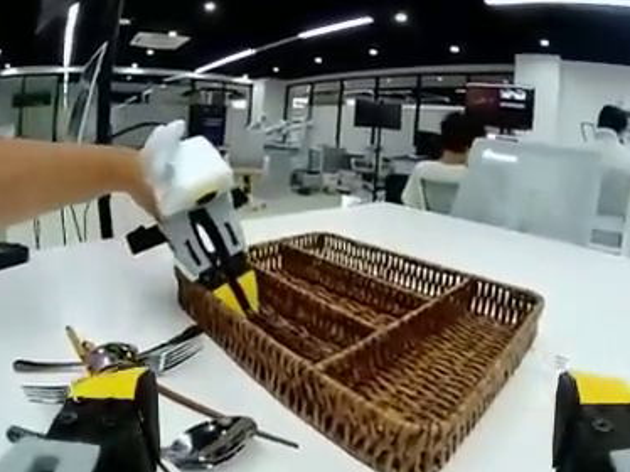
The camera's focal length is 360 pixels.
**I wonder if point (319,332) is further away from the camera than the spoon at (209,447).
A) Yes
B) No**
A

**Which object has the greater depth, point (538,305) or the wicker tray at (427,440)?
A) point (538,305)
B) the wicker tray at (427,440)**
A

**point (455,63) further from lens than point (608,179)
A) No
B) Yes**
B

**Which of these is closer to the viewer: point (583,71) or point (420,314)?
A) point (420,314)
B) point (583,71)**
A

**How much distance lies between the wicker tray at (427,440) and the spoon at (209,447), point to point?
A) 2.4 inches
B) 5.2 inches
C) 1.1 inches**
B

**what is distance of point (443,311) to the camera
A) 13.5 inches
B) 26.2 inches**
A

